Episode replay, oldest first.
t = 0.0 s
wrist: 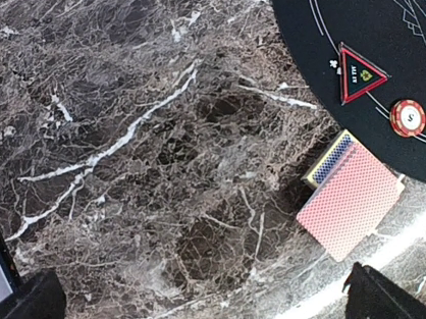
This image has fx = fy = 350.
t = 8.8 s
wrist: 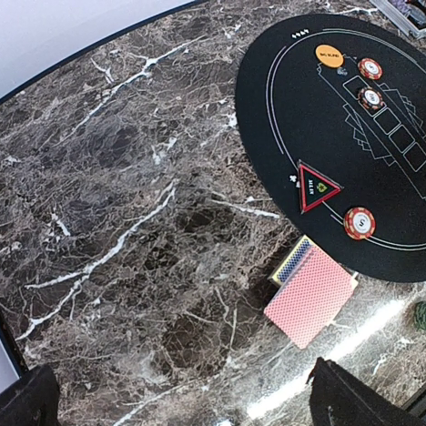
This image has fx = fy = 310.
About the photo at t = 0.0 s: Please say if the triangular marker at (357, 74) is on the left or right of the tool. right
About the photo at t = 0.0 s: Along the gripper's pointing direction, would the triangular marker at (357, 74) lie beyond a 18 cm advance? Yes
